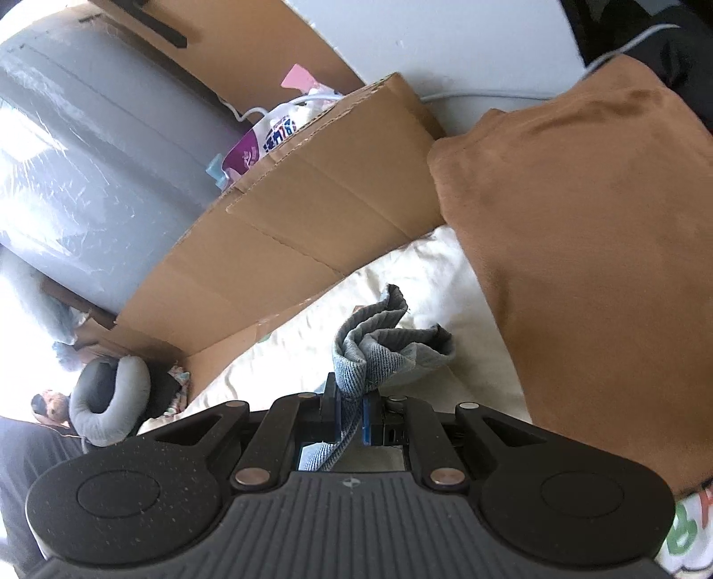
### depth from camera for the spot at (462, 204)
Looks like 9 inches.

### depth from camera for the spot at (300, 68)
Looks like 16 inches.

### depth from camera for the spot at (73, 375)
Looks like 26 inches.

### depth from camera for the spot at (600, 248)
Looks like 6 inches.

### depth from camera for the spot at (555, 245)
Looks like 7 inches.

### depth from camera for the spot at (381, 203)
Looks like 14 inches.

